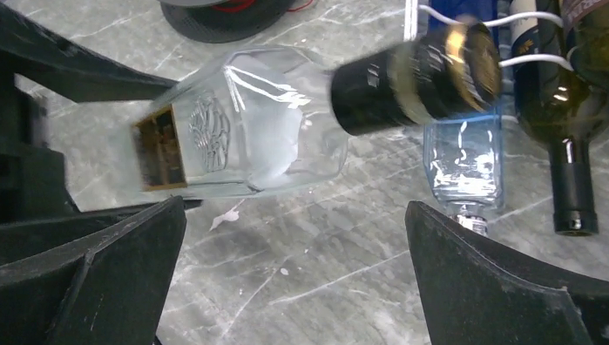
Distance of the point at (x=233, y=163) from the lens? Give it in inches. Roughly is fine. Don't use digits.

seven inches

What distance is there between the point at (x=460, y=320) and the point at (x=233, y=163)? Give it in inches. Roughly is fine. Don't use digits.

four inches

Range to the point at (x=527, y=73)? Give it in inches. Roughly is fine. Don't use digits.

thirteen inches

